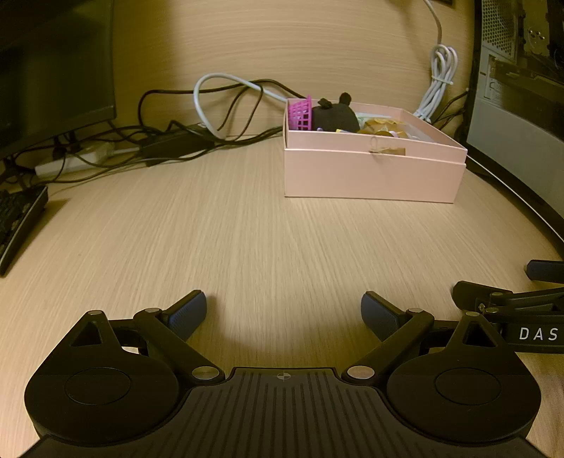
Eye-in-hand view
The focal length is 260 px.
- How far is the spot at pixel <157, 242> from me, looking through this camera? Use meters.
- The spot at pixel <157, 242> sits about 0.223 m away.
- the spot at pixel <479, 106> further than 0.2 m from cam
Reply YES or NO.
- YES
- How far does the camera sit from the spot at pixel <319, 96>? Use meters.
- Close to 0.403 m.
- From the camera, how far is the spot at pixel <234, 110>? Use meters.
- Roughly 0.404 m.
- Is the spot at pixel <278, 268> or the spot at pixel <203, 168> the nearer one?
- The spot at pixel <278, 268>, I think.
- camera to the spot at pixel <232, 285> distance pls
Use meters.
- 0.186 m from the camera.
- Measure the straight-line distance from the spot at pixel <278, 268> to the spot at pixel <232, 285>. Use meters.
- Approximately 0.037 m.
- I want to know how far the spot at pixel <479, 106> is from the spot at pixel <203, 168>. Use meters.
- Looks like 0.455 m.
